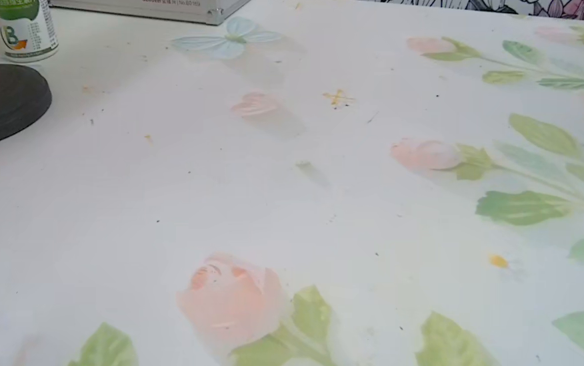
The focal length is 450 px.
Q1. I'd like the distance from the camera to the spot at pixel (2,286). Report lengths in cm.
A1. Estimated at 21.2 cm.

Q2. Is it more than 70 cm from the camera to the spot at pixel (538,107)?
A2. No.

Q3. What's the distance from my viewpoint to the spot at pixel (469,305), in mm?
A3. Its depth is about 210 mm.

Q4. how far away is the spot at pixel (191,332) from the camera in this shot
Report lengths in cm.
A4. It's roughly 19.5 cm from the lens.

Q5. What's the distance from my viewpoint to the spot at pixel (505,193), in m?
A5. That's 0.273 m.

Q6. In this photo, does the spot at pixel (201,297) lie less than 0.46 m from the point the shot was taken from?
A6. Yes.

